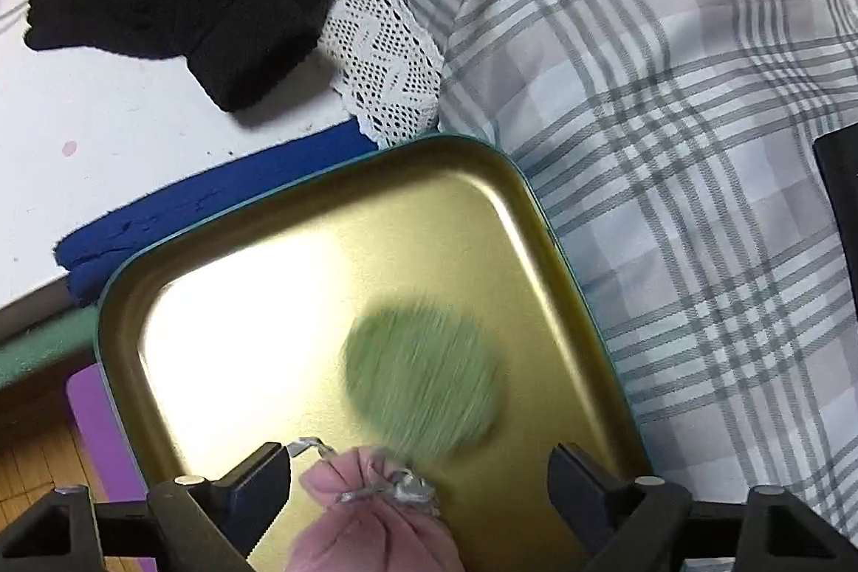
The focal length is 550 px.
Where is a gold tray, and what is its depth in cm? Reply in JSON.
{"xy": [221, 334], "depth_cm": 24.0}
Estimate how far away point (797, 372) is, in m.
0.195
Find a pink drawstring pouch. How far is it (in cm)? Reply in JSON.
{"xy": [377, 548], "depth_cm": 19.8}
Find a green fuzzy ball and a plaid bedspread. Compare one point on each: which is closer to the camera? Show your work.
Green fuzzy ball: at (422, 378), depth ≈ 24.7 cm
Plaid bedspread: at (652, 21), depth ≈ 20.1 cm
Depths: 20.1 < 24.7
Closer to the camera: plaid bedspread
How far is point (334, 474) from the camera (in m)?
0.205
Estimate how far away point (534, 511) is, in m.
0.245
